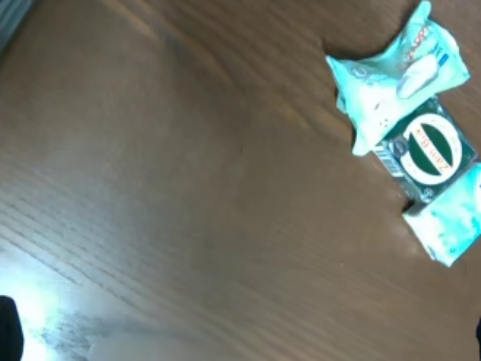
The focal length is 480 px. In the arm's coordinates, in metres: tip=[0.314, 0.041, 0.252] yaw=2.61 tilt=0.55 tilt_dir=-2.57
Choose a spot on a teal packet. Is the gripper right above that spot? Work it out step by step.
Teal packet: pixel (386, 82)
Going straight down, the gripper lands at: (150, 214)
Offset right in the picture ≈ 0.167 m
Offset up in the picture ≈ 0.099 m
Picture right, in the arm's axes = (cos(yaw), sin(yaw)) = (cos(2.61), sin(2.61)) = (-0.862, 0.507)
Picture up, in the arm's axes = (-sin(yaw), cos(yaw)) = (-0.507, -0.862)
Move = offset right × picture right + offset up × picture up = 0.167 × (-0.862, 0.507) + 0.099 × (-0.507, -0.862) = (-0.194, -0.001) m
Goal = tip + move = (0.314, 0.041) + (-0.194, -0.001) = (0.120, 0.040) m
Distance to move = √((-0.194)² + (-0.001)²) = 0.194 m
Lined up (within 0.02 m)? 0.194 ≥ 0.02, so no
